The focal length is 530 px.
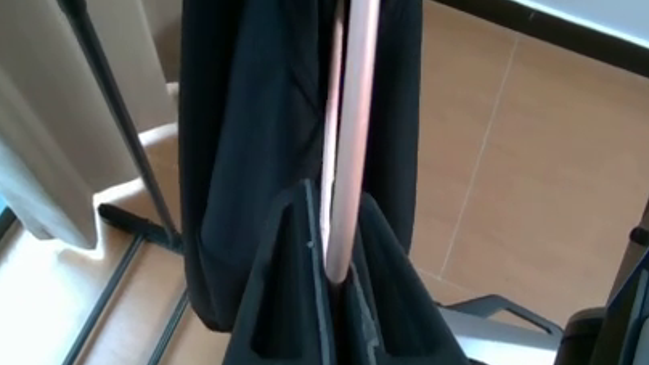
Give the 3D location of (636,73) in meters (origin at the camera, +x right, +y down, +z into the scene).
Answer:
(0.886, -0.307, 1.579)

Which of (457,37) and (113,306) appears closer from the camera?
(113,306)

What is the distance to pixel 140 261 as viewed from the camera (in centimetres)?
117.9

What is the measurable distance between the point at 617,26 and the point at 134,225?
137.7 cm

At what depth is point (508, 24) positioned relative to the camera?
5.301 feet

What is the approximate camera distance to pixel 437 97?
1484 millimetres

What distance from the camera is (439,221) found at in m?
1.32

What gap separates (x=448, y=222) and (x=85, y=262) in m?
0.87

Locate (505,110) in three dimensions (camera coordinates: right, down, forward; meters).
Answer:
(0.493, -0.195, 1.492)

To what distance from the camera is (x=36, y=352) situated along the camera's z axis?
3.461 feet

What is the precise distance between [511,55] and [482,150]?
0.34 meters

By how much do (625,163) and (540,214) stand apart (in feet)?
0.99

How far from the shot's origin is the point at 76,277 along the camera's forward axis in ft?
3.75

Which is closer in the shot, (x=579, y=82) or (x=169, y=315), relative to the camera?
(x=169, y=315)

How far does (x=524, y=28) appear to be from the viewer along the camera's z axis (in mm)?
1600

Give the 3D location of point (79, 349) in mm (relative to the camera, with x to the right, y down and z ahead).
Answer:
(-521, 356, 1063)

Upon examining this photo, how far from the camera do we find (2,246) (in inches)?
45.10

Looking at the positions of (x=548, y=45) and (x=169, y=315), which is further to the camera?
(x=548, y=45)

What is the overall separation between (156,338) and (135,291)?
0.391 feet

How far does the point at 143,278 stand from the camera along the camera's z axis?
1159 mm

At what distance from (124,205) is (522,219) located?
985 millimetres
